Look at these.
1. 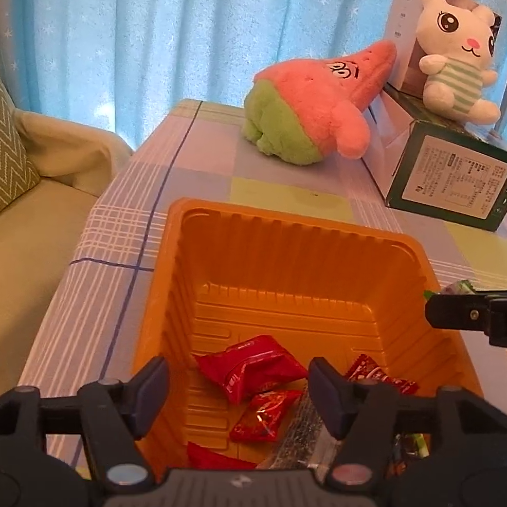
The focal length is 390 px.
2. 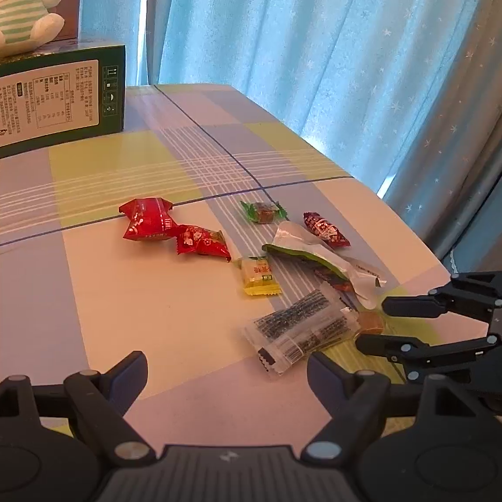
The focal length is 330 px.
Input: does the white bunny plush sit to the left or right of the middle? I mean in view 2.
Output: left
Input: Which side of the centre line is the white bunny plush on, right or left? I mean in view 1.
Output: right
